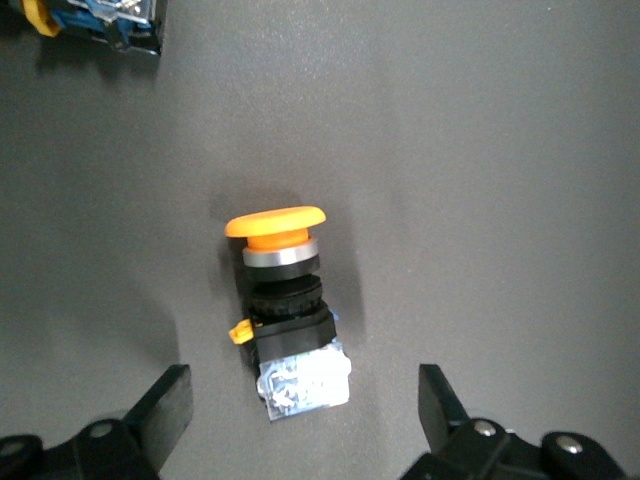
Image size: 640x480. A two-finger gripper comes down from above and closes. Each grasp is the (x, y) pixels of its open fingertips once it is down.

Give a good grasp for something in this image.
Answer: [[199, 323], [346, 291]]

